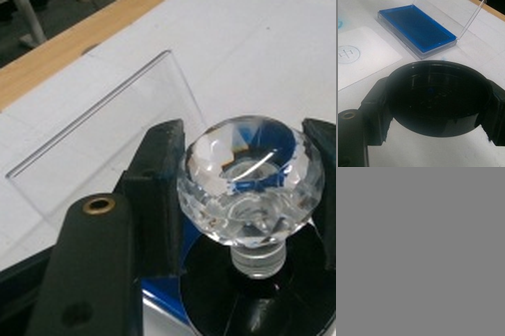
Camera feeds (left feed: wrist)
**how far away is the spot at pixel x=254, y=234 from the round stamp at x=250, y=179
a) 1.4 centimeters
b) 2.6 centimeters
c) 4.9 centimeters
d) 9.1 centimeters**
a

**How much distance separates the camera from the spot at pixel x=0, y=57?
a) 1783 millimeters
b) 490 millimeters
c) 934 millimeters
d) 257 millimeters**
a

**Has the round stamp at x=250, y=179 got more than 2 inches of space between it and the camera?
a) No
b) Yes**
b

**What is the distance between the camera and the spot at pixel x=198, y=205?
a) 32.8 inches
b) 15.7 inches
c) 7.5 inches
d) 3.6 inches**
d

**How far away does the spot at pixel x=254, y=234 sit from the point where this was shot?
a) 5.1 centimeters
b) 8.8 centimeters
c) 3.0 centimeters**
b

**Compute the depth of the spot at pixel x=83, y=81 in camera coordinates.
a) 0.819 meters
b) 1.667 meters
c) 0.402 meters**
c

